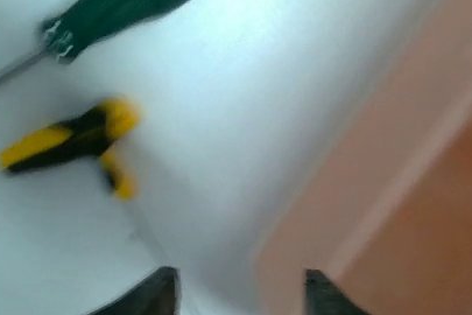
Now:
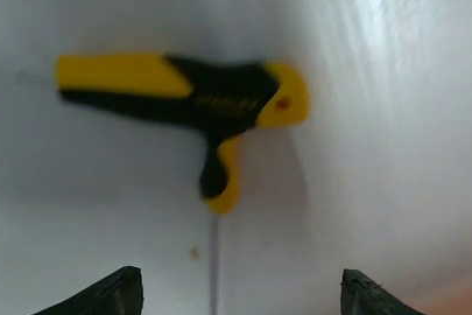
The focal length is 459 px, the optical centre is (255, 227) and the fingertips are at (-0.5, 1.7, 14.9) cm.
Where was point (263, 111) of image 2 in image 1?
[108, 128]
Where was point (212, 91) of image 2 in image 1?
[82, 129]
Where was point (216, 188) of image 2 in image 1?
[113, 183]
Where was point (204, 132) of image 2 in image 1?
[91, 155]
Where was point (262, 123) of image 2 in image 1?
[115, 134]
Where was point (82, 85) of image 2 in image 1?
[16, 160]
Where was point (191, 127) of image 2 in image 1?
[82, 155]
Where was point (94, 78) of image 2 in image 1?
[20, 153]
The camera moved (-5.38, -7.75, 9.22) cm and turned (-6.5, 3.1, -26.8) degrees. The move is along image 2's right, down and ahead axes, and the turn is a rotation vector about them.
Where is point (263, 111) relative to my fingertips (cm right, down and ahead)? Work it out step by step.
In image 1: (108, 128)
Lens distortion: small
Without the rotation = (108, 128) rotated by (6.5, -3.1, 26.8) degrees = (151, 6)
Shift in x = 151 - 263 = -112 px
Pixels from centre = 151 - 255 = -104 px
Depth = (focal length * move right - pixels from centre * move ahead) / shift = (459 * (-5.38) - (-104) * 9.22) / (-112) = (-2469.42 - (-958.88)) / (-112) = -1510.54 / (-112) = 13.5 cm
Right of the camera = (x - centre x) * depth / focal length = (263 - 255) * 13.5 / 459 = 0.2 cm
Down from the camera = (y - centre y) * depth / focal length = (111 - 227) * 13.5 / 459 = -3.4 cm
Offset = (right, down, depth) - fingertips = (0.2, -3.4, 13.5) - (-0.5, 1.7, 14.9) = (0.7, -5.1, -1.4) cm
Is that point where the fingertips would close? no
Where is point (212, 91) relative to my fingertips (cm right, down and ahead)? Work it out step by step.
In image 1: (82, 129)
Lens distortion: small
Without the rotation = (82, 129) rotated by (6.5, -3.1, 26.8) degrees = (126, -6)
Shift in y = -6 - 91 = -97 px
Pixels from centre = -6 - 227 = -233 px
Depth = (focal length * move down - pixels from centre * move ahead) / shift = (459 * (-7.75) - (-233) * 9.22) / (-97) = (-3557.25 - (-2148.26)) / (-97) = -1408.99 / (-97) = 14.5 cm
Right of the camera = (x - centre x) * depth / focal length = (212 - 255) * 14.5 / 459 = -1.4 cm
Down from the camera = (y - centre y) * depth / focal length = (91 - 227) * 14.5 / 459 = -4.3 cm
Offset = (right, down, depth) - fingertips = (-1.4, -4.3, 14.5) - (-0.5, 1.7, 14.9) = (-0.9, -6.0, -0.4) cm
Is that point where the fingertips would close? no
